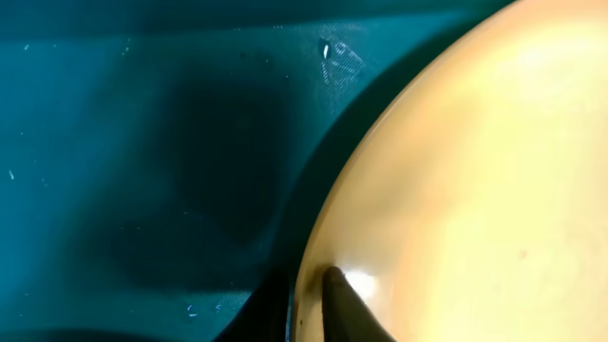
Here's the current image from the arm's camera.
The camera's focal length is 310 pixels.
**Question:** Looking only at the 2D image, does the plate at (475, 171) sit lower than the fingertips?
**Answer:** no

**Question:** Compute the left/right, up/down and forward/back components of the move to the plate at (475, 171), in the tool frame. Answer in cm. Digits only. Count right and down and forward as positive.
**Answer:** 5.6, -2.9, 1.8

